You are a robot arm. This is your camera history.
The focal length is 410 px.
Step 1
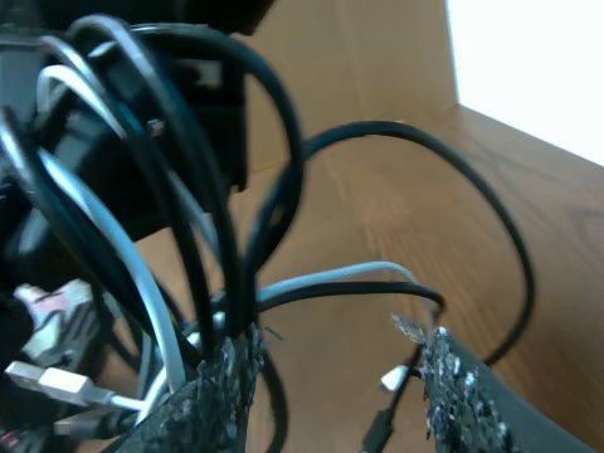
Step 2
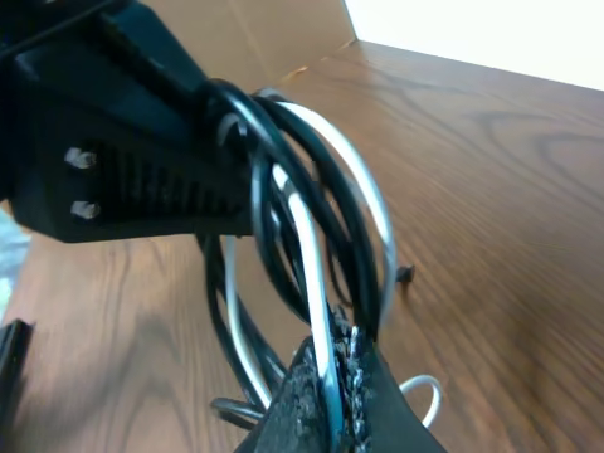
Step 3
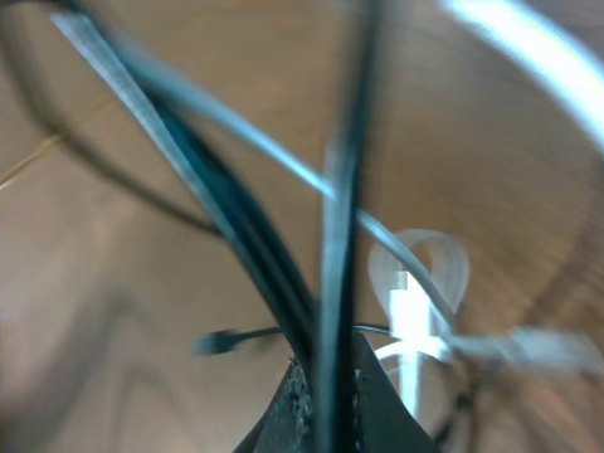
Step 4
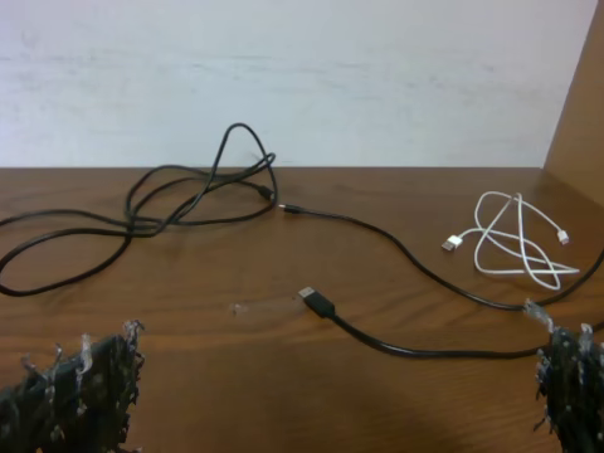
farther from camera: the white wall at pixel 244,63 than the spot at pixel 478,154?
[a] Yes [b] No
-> [b]
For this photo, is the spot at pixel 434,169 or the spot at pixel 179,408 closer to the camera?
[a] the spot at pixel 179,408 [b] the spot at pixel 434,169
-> [a]
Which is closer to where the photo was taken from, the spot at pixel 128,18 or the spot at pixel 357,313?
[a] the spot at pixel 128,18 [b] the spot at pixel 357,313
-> [b]
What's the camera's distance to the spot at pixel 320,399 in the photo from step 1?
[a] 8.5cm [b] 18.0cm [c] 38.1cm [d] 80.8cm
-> [c]
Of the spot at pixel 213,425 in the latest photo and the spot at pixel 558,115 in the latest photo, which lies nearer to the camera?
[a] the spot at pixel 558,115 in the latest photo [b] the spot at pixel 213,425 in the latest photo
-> [b]
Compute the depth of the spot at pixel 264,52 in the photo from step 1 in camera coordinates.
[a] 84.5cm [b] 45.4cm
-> [a]
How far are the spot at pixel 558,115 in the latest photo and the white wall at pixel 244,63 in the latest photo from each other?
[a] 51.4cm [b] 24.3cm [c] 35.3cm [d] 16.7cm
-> [a]
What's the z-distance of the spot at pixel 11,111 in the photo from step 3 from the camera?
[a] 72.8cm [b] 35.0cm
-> [a]
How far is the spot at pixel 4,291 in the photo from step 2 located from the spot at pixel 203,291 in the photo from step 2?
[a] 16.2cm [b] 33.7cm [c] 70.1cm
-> [c]
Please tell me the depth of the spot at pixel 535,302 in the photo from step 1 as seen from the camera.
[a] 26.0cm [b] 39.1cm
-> [b]
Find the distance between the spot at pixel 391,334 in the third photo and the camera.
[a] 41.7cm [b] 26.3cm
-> [b]
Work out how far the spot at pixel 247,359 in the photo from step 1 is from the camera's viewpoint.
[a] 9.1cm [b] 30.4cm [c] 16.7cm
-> [a]
